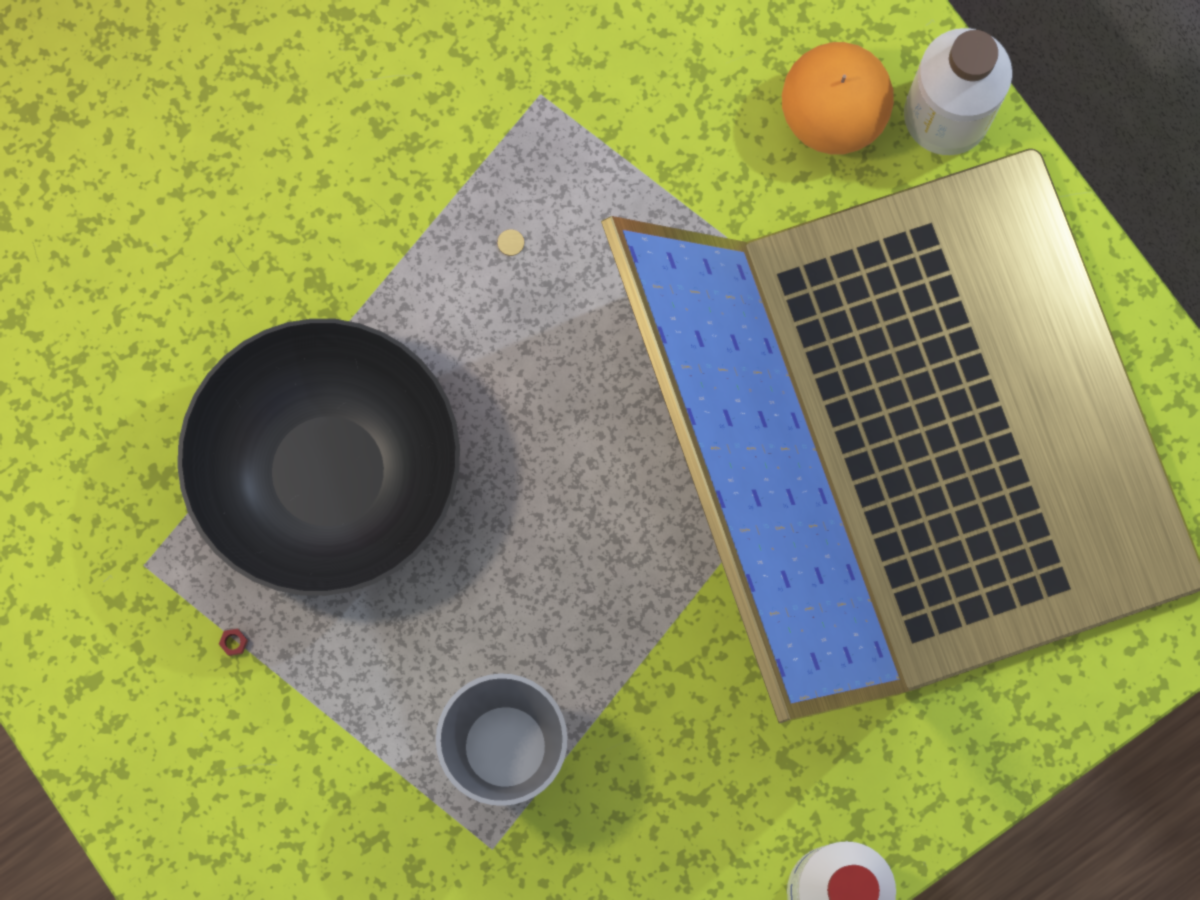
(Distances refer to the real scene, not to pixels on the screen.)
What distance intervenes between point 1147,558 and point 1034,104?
626 mm

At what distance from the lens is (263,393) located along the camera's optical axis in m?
1.62

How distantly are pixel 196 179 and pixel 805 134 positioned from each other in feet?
1.36

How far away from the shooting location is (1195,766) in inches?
89.87

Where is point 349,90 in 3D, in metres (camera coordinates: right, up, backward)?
(-0.172, 0.247, -1.680)

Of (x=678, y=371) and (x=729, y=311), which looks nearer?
(x=678, y=371)

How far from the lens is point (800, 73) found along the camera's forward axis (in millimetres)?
1623

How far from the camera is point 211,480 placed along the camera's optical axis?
5.245ft

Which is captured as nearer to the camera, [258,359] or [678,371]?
[678,371]

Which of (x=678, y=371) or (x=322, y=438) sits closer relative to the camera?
(x=678, y=371)

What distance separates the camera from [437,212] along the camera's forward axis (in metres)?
1.66

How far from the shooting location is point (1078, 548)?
1.61 metres

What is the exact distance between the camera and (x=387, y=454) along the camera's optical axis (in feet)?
5.34

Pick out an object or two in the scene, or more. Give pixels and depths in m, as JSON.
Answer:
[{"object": "nut", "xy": [240, 647], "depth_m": 1.600}, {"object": "bowl", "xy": [318, 457], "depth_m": 1.628}]

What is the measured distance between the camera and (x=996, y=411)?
162.7 cm

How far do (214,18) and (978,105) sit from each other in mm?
527

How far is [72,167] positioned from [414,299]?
0.25 metres

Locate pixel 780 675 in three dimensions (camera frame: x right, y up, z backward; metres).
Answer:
(0.106, -0.132, -1.432)
